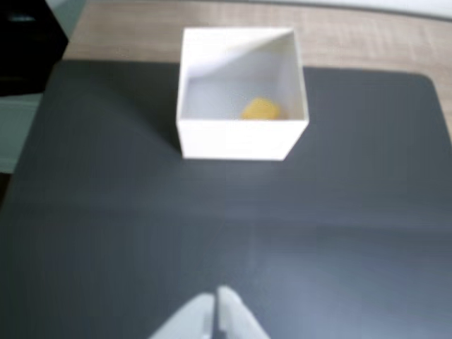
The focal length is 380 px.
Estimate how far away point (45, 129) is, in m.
0.588
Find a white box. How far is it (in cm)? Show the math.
Location: (240, 138)
Opposite edges: (242, 27), (242, 159)
Size in the image = 159 - 27 = 132 px
Real size: about 19.3 cm
Depth = focal length * real size / size in the image = 380 * 19.3 / 132 = 55.6 cm
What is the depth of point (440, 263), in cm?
52.0
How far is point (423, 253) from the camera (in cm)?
52.6
